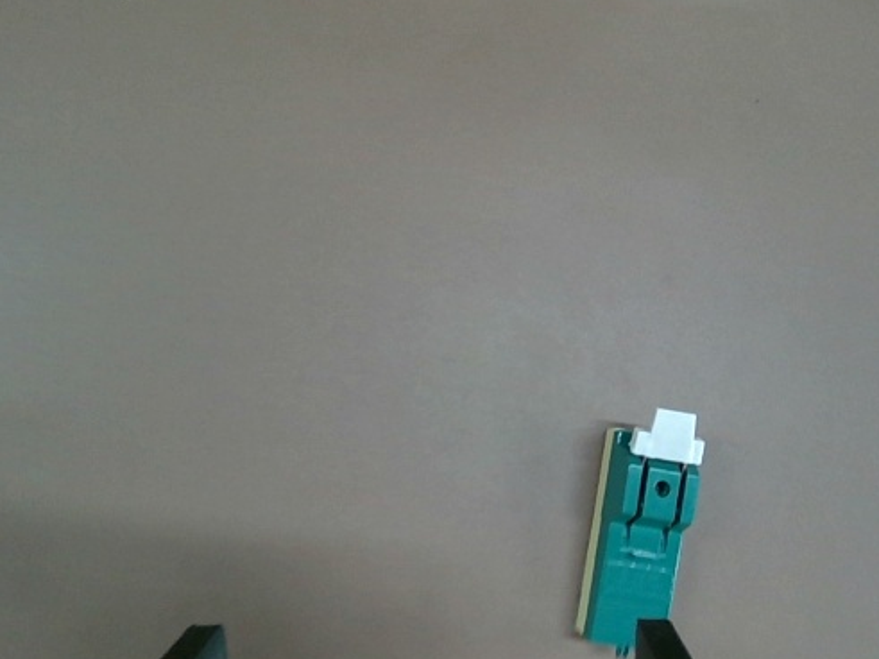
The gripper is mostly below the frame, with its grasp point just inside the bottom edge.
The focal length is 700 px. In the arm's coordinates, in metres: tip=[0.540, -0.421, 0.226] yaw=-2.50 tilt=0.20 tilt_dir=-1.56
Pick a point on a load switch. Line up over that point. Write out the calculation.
Load switch: at (643, 538)
Spot straight below the gripper: (414, 514)
Error right in the image ≈ 0.123 m
Error up in the image ≈ -0.013 m
Image right, in the arm's axes = (cos(yaw), sin(yaw)) = (cos(-2.50), sin(-2.50)) = (-0.801, -0.598)
Image up, in the arm's axes = (-sin(yaw), cos(yaw)) = (0.598, -0.801)
Move = error right * image right + error up * image up = 0.123 * (-0.801, -0.598) + (-0.013) * (0.598, -0.801) = (-0.106, -0.063) m
Goal = tip + move = (0.540, -0.421) + (-0.106, -0.063) = (0.434, -0.484) m
Length of the move = sqrt((-0.106)^2 + (-0.063)^2) = 0.123 m
Lined up before moving (within 0.02 m)? 0.123 >= 0.02, so no
